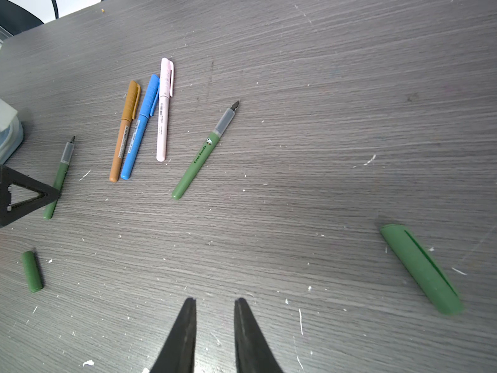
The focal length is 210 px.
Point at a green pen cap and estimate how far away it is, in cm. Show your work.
Location: (431, 278)
Opposite edges: (412, 276), (434, 259)
Apparent size = sqrt((434 - 412)**2 + (276 - 259)**2) = 28 px
Actual size ~ 2.0 cm
Distance from the camera = focal length * actual size / apparent size = 210 * 2.0 / 28 = 15.0 cm
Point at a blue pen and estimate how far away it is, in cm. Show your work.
Location: (147, 109)
Opposite edges: (126, 179), (157, 76)
Apparent size = sqrt((157 - 126)**2 + (179 - 76)**2) = 108 px
Actual size ~ 13.8 cm
Distance from the camera = focal length * actual size / apparent size = 210 * 13.8 / 108 = 26.8 cm
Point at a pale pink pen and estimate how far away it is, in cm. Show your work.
Location: (166, 83)
Opposite edges: (162, 161), (167, 58)
Apparent size = sqrt((167 - 162)**2 + (161 - 58)**2) = 103 px
Actual size ~ 13.9 cm
Distance from the camera = focal length * actual size / apparent size = 210 * 13.9 / 103 = 28.3 cm
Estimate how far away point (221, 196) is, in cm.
21.8
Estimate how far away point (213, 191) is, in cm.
22.3
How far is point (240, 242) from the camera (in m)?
0.199
